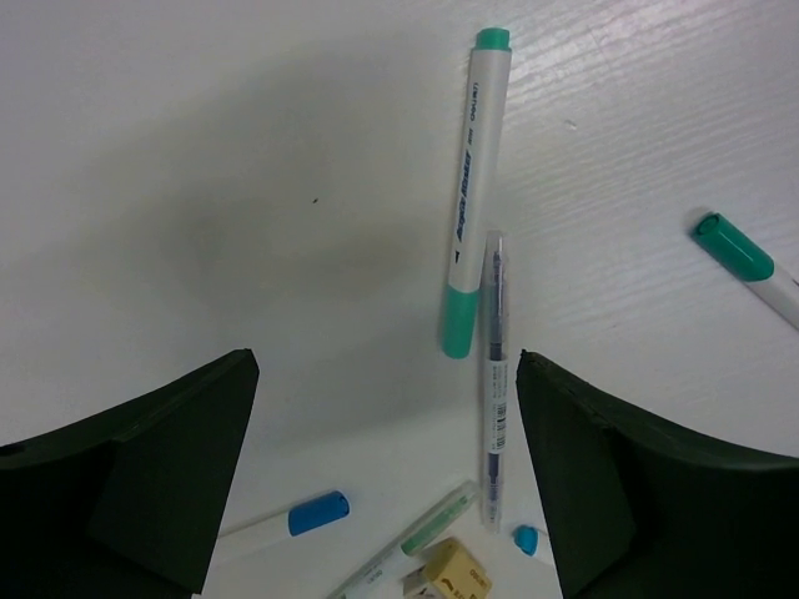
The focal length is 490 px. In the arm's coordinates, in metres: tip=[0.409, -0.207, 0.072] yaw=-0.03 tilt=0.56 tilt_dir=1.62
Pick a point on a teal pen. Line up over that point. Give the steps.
Teal pen: at (470, 200)
Spot straight below the gripper: (394, 301)
Error right in the image ≈ 0.030 m
Error up in the image ≈ 0.043 m
Image right, in the arm's axes = (cos(yaw), sin(yaw)) = (cos(-0.03), sin(-0.03)) = (1.000, -0.030)
Image up, in the arm's axes = (-sin(yaw), cos(yaw)) = (0.030, 1.000)
Move = error right × image right + error up × image up = 0.030 × (1.000, -0.030) + 0.043 × (0.030, 1.000) = (0.031, 0.042) m
Target = tip + move = (0.409, -0.207) + (0.031, 0.042) = (0.440, -0.165) m
Distance to move = √(0.031² + 0.042²) = 0.052 m
Already lined up (within 0.02 m)? 0.052 ≥ 0.02, so no
